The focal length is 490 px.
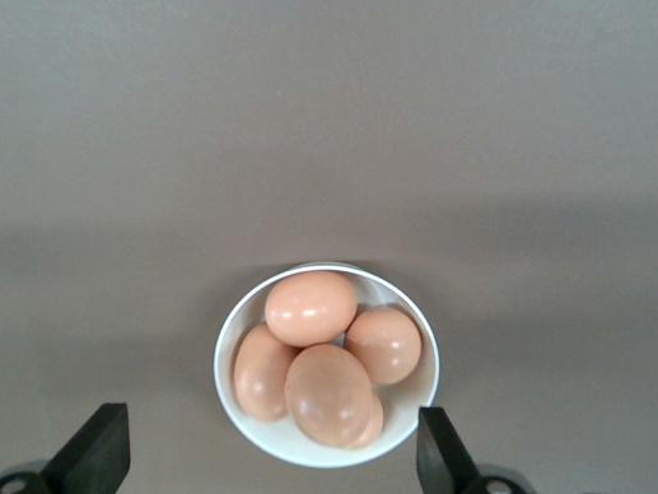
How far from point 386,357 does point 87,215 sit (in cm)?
19.0

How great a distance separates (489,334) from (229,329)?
15.6cm

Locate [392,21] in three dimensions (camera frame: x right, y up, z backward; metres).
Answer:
(0.033, 0.119, -0.257)

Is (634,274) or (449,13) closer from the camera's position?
(449,13)

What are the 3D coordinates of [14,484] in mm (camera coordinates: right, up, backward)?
(-69, -52, -105)

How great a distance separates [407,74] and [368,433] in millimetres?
193

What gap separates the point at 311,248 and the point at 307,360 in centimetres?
7.0

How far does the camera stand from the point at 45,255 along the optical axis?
0.29 m

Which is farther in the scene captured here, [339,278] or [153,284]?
[153,284]

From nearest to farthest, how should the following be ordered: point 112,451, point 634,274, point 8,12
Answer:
point 112,451
point 8,12
point 634,274

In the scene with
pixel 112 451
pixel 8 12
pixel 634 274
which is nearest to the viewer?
pixel 112 451

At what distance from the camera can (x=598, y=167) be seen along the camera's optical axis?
278 millimetres

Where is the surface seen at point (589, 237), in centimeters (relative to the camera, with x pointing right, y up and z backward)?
(15.0, 0.6, -28.8)

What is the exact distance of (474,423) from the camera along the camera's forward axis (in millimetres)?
320

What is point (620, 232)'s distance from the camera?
288 mm

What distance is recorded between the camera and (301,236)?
0.29m

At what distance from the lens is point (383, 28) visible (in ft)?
0.85

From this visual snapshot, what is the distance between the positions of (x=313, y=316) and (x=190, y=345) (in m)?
0.10

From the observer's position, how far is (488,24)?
25.8 centimetres

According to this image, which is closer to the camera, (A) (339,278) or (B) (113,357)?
(A) (339,278)

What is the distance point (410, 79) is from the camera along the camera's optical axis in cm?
26.5

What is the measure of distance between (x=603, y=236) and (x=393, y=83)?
15.0 cm

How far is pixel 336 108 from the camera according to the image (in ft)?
0.88
